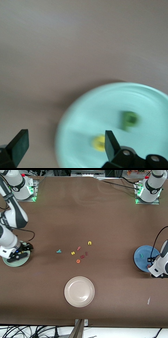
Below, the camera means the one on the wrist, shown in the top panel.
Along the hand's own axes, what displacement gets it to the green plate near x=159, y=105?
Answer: 14.1 cm to the right, 2.2 cm up, 4.8 cm forward
